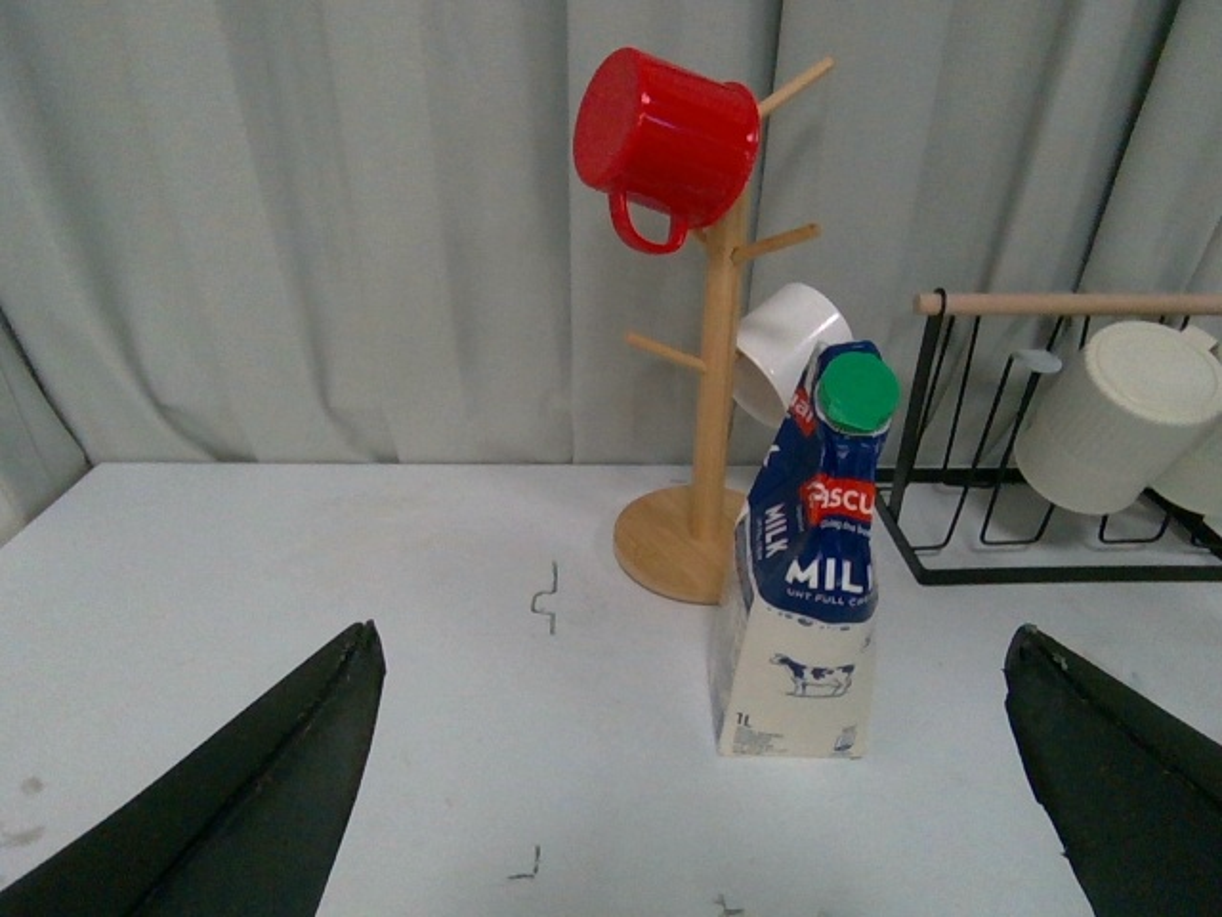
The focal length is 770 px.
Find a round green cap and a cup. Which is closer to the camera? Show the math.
Round green cap: pixel (860, 386), depth ≈ 29.4 cm
Cup: pixel (663, 134), depth ≈ 35.2 cm
Depths: 29.4 < 35.2
Answer: round green cap
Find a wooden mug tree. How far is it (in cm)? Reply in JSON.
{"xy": [673, 533], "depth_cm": 53.7}
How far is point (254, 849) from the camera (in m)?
0.071
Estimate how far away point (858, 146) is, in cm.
47.7
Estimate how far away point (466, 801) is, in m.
0.370
